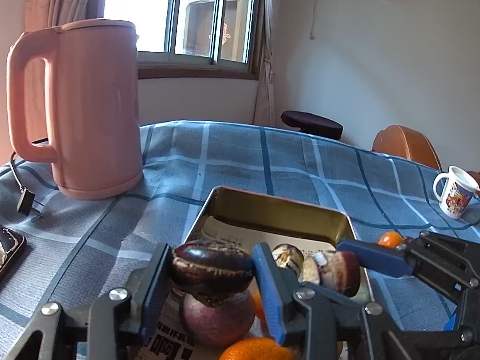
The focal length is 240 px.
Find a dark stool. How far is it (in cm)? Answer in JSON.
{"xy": [311, 124], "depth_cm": 188.1}
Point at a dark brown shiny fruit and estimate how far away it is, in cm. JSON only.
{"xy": [211, 270], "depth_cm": 9.8}
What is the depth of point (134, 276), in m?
0.091
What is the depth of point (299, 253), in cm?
18.8
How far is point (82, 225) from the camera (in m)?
0.230
